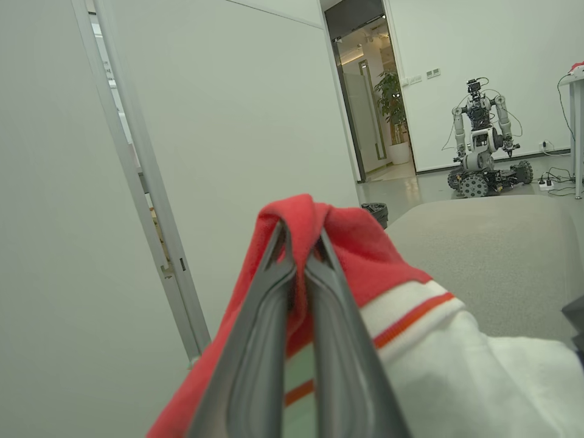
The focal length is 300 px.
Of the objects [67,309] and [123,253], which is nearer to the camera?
[67,309]

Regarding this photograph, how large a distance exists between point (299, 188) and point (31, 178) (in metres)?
0.803

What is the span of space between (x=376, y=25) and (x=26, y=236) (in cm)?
492.1

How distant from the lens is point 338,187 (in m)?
1.372

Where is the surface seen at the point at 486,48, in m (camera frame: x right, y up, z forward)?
(2.158, 1.887, 3.189)

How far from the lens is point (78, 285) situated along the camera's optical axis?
0.610m

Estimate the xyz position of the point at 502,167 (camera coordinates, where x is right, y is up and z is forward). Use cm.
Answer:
(220.6, 53.8, 307.7)

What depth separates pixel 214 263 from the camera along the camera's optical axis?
33.90 inches

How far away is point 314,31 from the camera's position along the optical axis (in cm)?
130.1

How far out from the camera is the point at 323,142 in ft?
4.289

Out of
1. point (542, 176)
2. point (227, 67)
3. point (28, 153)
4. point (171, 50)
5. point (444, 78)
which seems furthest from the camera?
point (444, 78)

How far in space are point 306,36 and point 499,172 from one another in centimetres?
212.1

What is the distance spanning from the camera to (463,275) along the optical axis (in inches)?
23.78

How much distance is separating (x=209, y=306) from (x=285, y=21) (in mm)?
1099

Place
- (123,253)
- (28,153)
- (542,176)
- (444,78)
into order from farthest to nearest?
(444,78), (542,176), (123,253), (28,153)

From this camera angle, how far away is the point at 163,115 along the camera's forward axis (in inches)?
30.14

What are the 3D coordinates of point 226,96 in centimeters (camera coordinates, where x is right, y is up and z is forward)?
(-20.4, 38.5, 92.2)

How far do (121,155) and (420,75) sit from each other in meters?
3.986

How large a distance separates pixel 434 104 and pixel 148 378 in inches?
162.56

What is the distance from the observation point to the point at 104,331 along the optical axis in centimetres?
64.3

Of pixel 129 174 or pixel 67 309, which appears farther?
pixel 129 174

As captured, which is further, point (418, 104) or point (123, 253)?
point (418, 104)

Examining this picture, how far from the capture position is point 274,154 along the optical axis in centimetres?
106.4
